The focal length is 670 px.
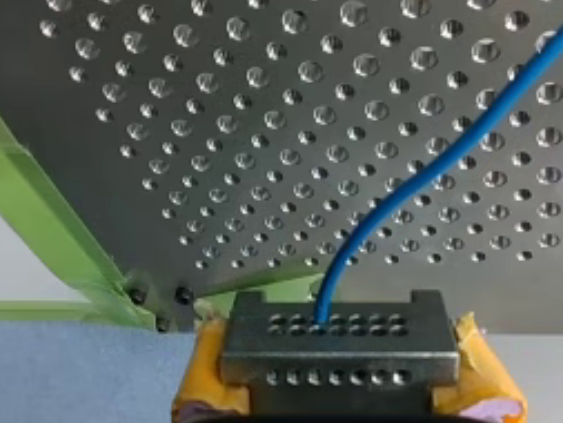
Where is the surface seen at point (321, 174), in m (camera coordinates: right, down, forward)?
(0.017, -0.016, 0.286)

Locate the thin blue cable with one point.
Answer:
(472, 132)

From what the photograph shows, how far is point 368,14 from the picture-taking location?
0.222 m

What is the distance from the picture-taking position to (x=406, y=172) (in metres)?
0.272

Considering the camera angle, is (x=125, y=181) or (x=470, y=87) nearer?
(x=470, y=87)

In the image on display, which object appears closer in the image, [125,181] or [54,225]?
[125,181]

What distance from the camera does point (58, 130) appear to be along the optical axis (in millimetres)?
294

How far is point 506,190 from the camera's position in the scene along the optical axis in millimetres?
269

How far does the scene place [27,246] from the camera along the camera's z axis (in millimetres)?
372

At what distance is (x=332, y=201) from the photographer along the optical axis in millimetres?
299

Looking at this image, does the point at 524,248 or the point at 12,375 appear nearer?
the point at 524,248

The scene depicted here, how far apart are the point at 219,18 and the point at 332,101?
50 mm

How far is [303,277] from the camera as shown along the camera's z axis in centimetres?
34.5

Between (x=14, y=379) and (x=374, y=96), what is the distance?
0.386 metres

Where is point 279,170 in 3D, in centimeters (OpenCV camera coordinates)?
(-0.1, -1.7, 28.6)

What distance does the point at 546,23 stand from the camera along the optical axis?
8.32 inches

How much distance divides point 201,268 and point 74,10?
152mm

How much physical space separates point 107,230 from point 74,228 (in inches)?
0.70
